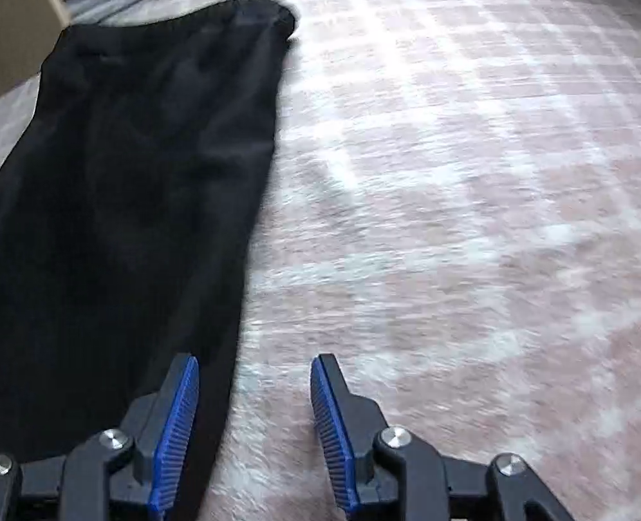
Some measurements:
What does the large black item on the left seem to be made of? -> It seems to be made of soft woven fabric.
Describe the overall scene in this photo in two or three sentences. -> A dark garment or piece of fabric lies flat on a surface with a pale, checked pattern. Two gripper fingers reach in from the bottom edge of the view, one over the dark fabric and the other over the patterned surface.
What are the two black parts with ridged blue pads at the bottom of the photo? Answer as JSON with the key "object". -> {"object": "gripper fingers"}
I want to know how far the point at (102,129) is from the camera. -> about 21.9 cm
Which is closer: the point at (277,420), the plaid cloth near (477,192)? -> the point at (277,420)
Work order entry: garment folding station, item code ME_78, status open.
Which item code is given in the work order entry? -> ME_78
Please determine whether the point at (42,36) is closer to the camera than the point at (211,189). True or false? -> false
